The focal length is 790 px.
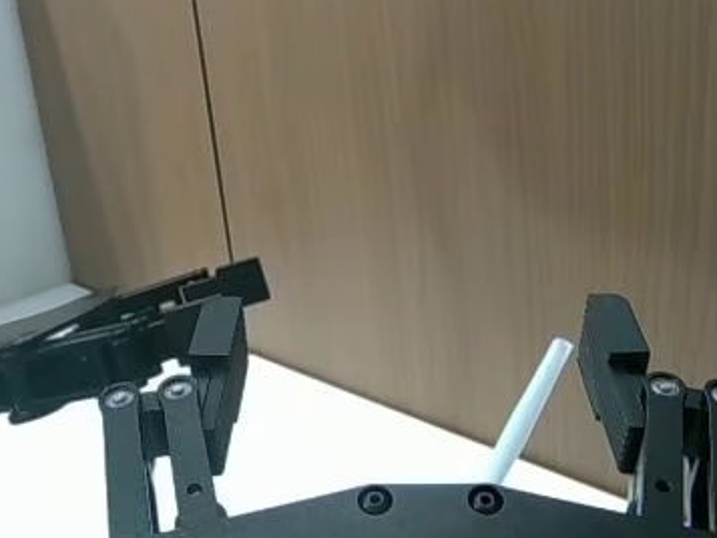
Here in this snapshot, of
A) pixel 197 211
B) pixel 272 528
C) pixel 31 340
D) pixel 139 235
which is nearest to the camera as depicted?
pixel 272 528

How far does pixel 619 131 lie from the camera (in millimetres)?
434

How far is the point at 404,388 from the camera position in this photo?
2.053ft

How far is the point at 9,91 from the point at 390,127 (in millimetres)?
569

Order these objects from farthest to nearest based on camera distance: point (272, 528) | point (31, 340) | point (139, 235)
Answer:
point (139, 235) > point (31, 340) > point (272, 528)

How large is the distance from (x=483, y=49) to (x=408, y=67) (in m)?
0.061

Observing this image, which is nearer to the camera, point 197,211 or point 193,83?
point 193,83

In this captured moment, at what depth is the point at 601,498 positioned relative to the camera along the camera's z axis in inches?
20.03

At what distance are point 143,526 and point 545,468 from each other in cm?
45.4

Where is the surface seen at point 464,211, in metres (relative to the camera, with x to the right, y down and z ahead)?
(0.071, -0.039, 0.528)

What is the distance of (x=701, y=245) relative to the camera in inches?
16.56

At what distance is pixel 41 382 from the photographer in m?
0.269

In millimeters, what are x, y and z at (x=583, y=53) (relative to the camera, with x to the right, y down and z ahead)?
(126, -121, 434)

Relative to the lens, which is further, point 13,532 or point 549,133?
point 13,532

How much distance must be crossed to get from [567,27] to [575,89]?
0.116 feet

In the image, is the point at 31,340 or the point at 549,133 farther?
the point at 549,133

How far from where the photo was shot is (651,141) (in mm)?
423

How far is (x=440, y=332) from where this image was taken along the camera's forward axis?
578mm

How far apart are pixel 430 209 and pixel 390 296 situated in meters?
0.087

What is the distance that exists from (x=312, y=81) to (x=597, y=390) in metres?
0.460

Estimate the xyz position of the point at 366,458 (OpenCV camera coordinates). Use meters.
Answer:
(0.006, 0.138, 0.588)

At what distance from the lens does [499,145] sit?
491 mm

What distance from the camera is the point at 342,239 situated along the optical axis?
0.624m
